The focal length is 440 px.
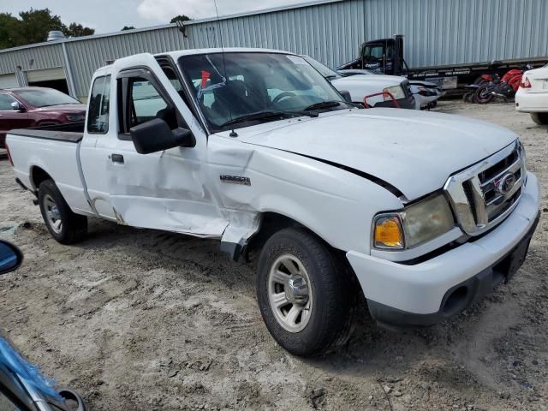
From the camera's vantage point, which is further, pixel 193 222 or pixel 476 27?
pixel 476 27

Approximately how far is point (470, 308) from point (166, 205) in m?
2.35

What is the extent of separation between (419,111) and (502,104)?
1306 cm

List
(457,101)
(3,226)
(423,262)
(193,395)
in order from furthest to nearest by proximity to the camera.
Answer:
(457,101) → (3,226) → (193,395) → (423,262)

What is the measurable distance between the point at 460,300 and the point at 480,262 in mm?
218

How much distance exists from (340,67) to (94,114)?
15076 millimetres

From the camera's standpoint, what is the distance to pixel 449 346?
2.73 metres

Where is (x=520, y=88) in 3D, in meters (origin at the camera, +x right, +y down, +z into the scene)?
(4.83, -2.29, 8.66)

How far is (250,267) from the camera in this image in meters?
4.02

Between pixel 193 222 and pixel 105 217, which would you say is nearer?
pixel 193 222

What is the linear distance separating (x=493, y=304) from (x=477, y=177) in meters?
1.25

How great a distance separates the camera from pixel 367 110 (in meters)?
3.58

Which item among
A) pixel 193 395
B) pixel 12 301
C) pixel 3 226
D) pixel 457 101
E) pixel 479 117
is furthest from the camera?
pixel 457 101

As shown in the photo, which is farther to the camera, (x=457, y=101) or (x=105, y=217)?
(x=457, y=101)

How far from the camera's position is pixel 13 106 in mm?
10391

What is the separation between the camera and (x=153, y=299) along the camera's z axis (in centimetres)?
365

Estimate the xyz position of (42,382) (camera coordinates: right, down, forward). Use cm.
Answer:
(-92, 71, 176)

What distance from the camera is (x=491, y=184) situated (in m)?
2.44

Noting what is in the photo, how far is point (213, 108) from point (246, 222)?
0.87 metres

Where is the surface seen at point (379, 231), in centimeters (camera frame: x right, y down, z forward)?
(51, 13, 212)

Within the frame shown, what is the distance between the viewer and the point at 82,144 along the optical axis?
13.7 ft

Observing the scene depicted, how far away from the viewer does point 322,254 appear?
2.38 m

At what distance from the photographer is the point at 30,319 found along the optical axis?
352cm
